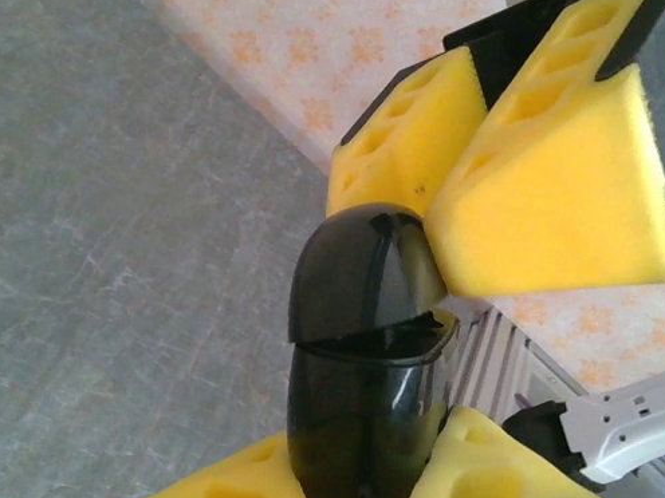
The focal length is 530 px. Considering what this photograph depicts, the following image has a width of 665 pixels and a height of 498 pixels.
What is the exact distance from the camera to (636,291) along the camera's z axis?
692mm

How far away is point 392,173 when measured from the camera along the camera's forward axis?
10.8 cm

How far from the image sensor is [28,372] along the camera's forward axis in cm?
38.1

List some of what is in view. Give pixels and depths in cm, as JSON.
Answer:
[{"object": "charging case", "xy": [365, 439], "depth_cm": 6.6}]

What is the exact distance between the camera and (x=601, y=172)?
0.244 ft

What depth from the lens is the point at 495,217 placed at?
0.079 metres

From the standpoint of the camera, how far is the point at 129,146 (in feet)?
1.875

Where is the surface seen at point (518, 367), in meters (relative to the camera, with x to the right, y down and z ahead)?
(0.261, 0.167, 0.727)

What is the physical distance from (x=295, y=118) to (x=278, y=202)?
0.197 m

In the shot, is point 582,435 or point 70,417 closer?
point 70,417

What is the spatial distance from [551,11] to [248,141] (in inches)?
23.49

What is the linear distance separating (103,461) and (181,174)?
0.315 meters

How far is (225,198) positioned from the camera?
0.606 metres

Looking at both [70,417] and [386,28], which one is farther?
[386,28]

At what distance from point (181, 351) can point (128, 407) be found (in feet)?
0.221

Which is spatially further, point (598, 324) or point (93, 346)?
point (598, 324)

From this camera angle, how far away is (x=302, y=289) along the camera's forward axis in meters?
0.074

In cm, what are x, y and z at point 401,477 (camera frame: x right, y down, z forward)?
(0.9, 3.0, 6.9)
